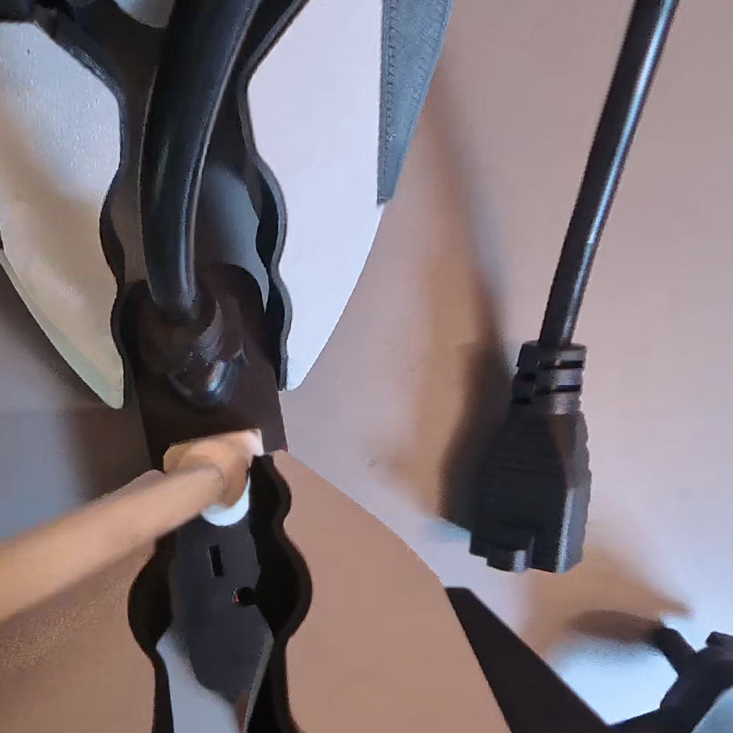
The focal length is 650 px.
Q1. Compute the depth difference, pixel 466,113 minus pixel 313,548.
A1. about 120 millimeters

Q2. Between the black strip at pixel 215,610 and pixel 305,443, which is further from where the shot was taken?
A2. pixel 305,443

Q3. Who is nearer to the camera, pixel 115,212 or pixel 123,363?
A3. pixel 123,363

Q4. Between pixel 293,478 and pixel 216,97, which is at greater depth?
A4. pixel 293,478

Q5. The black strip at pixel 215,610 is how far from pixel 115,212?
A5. about 118 millimeters

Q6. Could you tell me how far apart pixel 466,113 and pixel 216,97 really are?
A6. about 146 millimeters

